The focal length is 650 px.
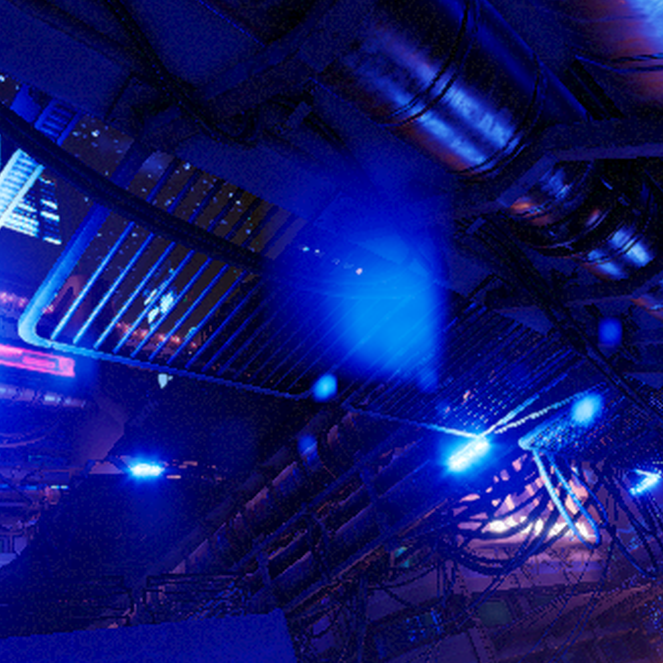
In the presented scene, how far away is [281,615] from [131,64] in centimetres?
1539

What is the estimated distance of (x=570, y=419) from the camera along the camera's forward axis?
1008 cm

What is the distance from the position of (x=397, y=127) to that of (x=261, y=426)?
55.7 ft

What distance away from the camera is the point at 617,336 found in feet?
21.2

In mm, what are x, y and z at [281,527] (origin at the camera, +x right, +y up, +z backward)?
(-1394, -5972, -19558)

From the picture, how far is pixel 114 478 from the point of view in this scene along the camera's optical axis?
20132 millimetres

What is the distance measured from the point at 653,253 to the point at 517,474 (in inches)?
453

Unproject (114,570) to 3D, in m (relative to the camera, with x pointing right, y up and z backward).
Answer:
(-7.74, -8.89, -24.69)

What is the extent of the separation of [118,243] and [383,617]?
24.0 metres

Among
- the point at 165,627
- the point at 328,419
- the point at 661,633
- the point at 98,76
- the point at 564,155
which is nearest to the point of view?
the point at 564,155

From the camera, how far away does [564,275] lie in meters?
6.53

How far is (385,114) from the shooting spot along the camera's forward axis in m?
3.57

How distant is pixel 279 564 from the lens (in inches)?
819

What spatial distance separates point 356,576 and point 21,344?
4406 centimetres

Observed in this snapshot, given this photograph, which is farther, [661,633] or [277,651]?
[661,633]

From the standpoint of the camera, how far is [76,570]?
2398 cm

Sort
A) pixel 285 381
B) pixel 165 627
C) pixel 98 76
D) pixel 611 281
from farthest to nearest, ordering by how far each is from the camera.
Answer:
1. pixel 285 381
2. pixel 165 627
3. pixel 611 281
4. pixel 98 76

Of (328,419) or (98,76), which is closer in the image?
(98,76)

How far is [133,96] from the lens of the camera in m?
4.01

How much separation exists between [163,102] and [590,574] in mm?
37856

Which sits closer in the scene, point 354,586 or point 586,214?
point 586,214

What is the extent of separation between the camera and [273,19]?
3041mm

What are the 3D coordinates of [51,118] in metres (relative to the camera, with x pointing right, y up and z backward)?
(-1.53, 1.17, -4.15)
